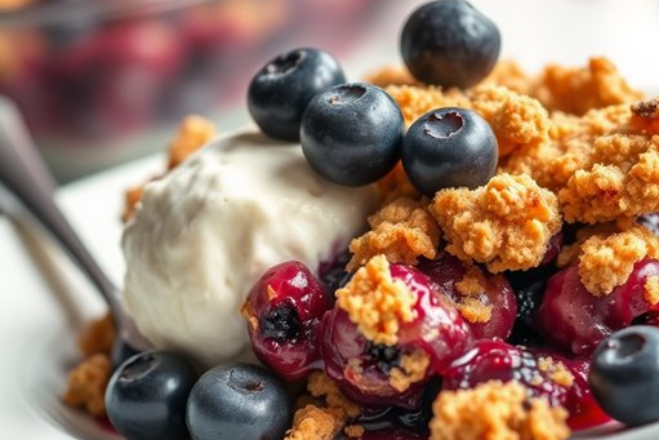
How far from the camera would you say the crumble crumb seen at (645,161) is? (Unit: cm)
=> Approximately 32.9 centimetres.
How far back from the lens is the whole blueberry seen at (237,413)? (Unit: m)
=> It's roughly 0.329 metres from the lens.
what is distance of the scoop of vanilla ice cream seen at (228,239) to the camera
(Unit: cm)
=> Somewhere near 34.7 centimetres.
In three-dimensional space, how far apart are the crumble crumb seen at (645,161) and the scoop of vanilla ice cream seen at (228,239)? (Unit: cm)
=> Best guess: 6.7 centimetres.
